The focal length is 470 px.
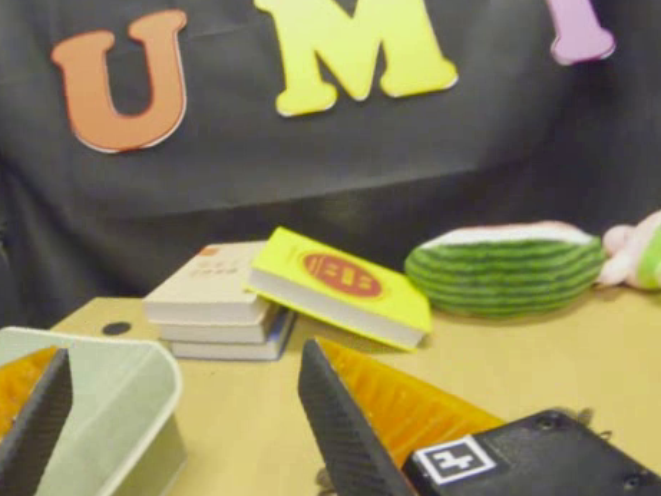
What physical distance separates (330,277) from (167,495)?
39.1cm

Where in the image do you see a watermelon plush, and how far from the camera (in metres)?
(508,268), 0.622 metres

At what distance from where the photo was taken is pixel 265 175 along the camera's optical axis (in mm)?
912

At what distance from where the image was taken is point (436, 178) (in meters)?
0.895

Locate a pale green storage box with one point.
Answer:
(108,453)

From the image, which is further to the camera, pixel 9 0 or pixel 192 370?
pixel 9 0

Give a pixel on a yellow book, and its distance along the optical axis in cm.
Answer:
[344, 287], 64.7 cm

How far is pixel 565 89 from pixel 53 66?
113.8 cm

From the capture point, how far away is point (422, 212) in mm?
921

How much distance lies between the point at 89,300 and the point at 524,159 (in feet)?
3.431

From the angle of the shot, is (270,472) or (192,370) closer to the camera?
(270,472)

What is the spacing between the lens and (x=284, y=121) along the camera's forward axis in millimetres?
877

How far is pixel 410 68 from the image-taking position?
2.734 feet

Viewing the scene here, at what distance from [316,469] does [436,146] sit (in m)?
0.683

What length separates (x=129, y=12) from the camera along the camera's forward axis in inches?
32.07

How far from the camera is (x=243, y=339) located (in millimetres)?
637

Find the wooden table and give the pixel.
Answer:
[579,384]

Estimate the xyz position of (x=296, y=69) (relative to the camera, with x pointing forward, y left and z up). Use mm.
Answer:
(843, 52, 389)

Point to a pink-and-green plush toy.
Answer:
[658, 245]

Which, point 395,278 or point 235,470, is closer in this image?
point 235,470

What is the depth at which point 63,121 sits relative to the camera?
901mm

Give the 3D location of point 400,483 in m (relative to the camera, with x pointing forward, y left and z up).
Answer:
(0.086, -0.019, -0.056)
